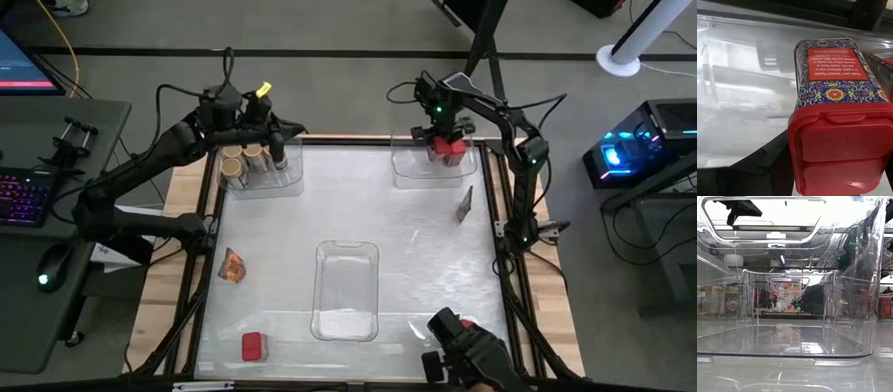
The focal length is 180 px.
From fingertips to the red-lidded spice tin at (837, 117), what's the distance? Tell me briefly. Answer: 4.5 cm away.
